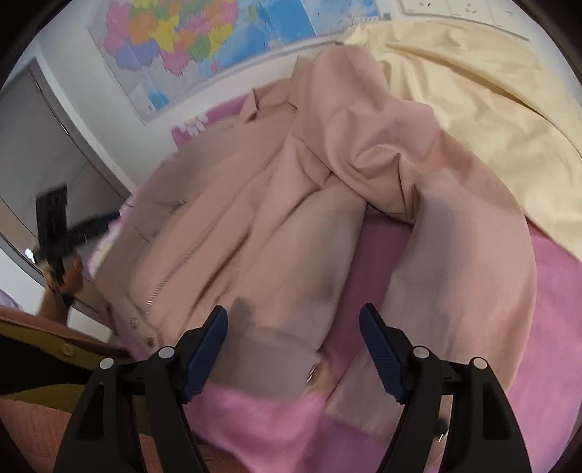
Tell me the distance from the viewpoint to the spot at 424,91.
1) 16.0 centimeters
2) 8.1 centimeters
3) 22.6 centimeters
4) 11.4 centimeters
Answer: 3) 22.6 centimeters
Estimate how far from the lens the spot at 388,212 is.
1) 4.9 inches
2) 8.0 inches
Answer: 2) 8.0 inches
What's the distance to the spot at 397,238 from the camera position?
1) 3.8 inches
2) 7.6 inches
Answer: 2) 7.6 inches
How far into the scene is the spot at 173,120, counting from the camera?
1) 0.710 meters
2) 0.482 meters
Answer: 1) 0.710 meters
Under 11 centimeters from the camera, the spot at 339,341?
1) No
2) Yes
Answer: 1) No
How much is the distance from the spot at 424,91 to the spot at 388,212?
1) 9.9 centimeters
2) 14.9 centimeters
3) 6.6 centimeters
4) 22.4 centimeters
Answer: 4) 22.4 centimeters
